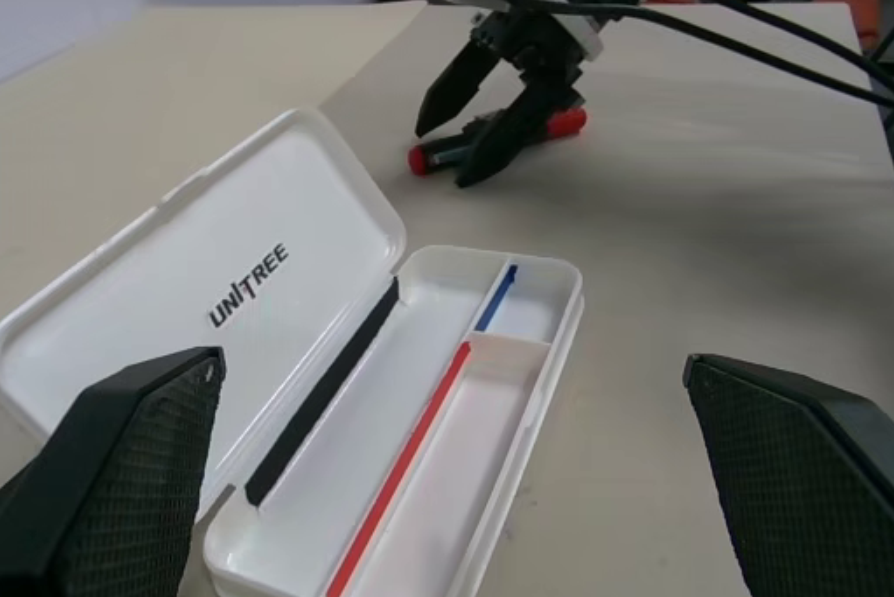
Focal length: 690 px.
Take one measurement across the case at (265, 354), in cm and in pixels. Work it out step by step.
True size ≈ 14.6 cm
Opposite edges: (95, 252), (509, 500)
Size in the image = sqrt((509 - 95)^2 + (500 - 252)^2) = 483 px
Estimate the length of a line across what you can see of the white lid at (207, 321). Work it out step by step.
True size ≈ 8.0 cm
Opposite edges: (133, 223), (285, 422)
Size in the image = sqrt((285 - 133)^2 + (422 - 223)^2) = 250 px
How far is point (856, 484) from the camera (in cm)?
6.6
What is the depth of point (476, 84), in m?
0.429
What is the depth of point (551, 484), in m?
0.236
